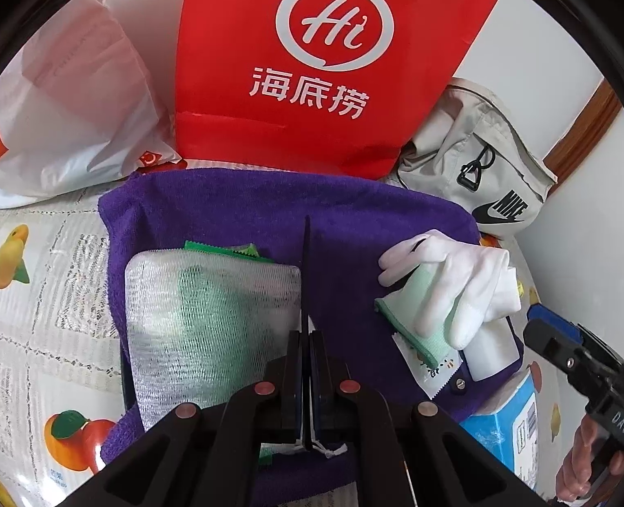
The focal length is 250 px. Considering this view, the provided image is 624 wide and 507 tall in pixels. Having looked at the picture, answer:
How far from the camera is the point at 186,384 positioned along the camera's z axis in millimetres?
93

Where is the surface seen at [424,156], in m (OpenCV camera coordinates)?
(0.139, -0.122, 0.272)

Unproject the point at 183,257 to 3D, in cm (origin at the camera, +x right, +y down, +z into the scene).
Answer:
(-6.0, 0.1, 10.7)

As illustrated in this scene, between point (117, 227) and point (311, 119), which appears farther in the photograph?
point (311, 119)

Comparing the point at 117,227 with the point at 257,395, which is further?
the point at 117,227

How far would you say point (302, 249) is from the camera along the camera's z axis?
0.187 m

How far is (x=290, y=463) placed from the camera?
0.099m

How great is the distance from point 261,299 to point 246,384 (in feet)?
0.139

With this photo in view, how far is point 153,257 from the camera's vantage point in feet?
0.336

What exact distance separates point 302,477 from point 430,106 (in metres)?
0.292

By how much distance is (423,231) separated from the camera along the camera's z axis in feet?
0.847

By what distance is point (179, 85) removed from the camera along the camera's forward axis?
15.1 cm

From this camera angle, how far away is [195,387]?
0.094m

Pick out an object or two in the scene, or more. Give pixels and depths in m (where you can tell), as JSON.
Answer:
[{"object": "beige Nike bag", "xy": [483, 171], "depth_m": 0.246}, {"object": "white plastic bag", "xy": [71, 114]}, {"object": "green cuff", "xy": [414, 305], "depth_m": 0.176}, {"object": "purple towel", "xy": [348, 220], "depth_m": 0.228}, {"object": "red paper bag", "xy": [328, 73], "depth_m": 0.159}]

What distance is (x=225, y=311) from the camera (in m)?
0.110

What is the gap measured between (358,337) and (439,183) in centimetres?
21.4

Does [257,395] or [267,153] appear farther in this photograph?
[267,153]

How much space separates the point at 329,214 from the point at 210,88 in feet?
0.500
